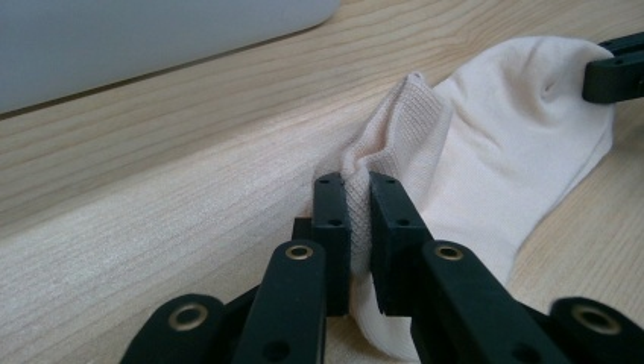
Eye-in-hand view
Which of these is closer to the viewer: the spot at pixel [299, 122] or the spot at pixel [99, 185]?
The spot at pixel [99, 185]

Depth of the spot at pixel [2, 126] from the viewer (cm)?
11.3 cm

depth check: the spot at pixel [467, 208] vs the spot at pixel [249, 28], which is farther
The spot at pixel [249, 28]

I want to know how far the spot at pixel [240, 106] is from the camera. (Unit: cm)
14.2 cm

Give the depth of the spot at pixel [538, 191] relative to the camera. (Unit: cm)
14.5 cm

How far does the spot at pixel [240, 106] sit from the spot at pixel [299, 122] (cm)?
2.6 cm

